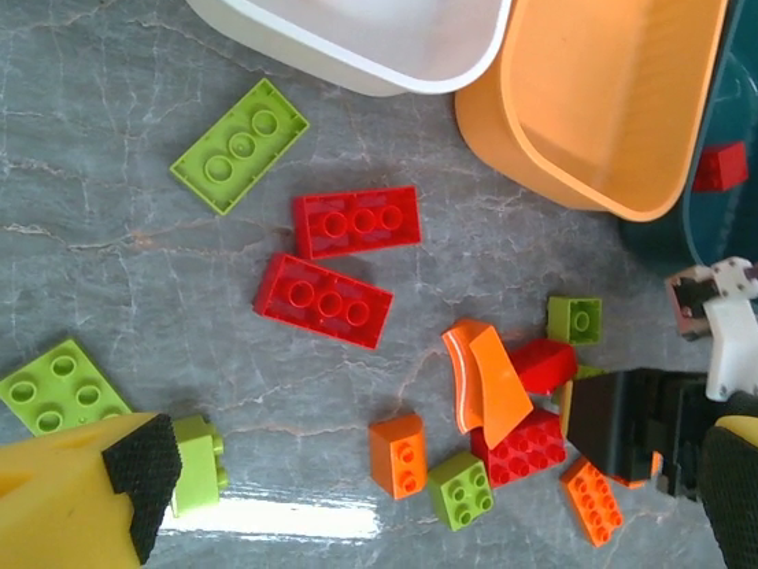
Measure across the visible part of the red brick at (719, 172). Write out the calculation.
True size: about 3.7 cm
Edge pixels: (717, 145), (721, 191)
Apparent size = sqrt((721 - 717)^2 + (191 - 145)^2) = 46 px
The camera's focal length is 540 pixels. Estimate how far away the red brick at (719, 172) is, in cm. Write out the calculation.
Distance from the camera = focal length * true size / apparent size = 540 * 3.7 / 46 = 43.4 cm
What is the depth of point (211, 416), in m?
0.263
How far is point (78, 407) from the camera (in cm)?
22.6
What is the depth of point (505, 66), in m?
0.272
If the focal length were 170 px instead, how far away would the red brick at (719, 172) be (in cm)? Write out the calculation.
Distance from the camera = focal length * true size / apparent size = 170 * 3.7 / 46 = 13.7 cm
